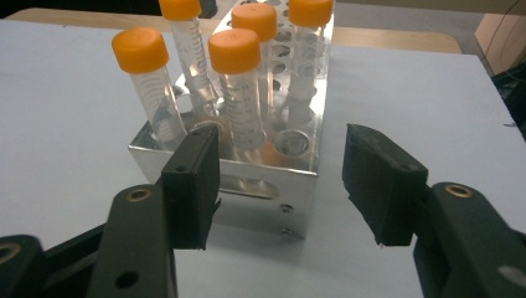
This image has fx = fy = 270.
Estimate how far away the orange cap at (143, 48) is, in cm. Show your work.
True size ~ 1.9 cm
Edges: (117, 57), (163, 42)
Size in the image = sqrt((163 - 117)**2 + (57 - 42)**2) = 48 px
Depth = focal length * true size / size in the image = 270 * 1.9 / 48 = 10.7 cm
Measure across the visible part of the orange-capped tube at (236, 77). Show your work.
True size ~ 5.7 cm
Edges: (232, 29), (244, 150)
Size in the image = sqrt((244 - 232)**2 + (150 - 29)**2) = 122 px
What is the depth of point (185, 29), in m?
0.150
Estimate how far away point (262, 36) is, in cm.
12.0
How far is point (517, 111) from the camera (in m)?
1.169
